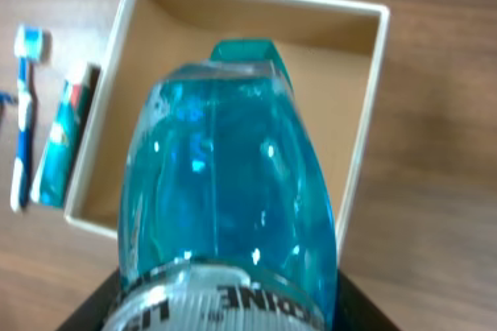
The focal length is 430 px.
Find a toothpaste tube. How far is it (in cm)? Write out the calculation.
Position in the image: (65, 133)
Endpoints: (45, 203), (81, 64)
Size in pixels = √((81 − 45)² + (203 − 64)²) = 144 px
Actual size ≈ 13.9 cm
Distance = focal length × actual size / size in pixels = 430 × 13.9 / 144 = 41.5 cm
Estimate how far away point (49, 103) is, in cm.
43.5
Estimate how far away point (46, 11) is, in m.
0.45
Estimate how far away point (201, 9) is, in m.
0.35
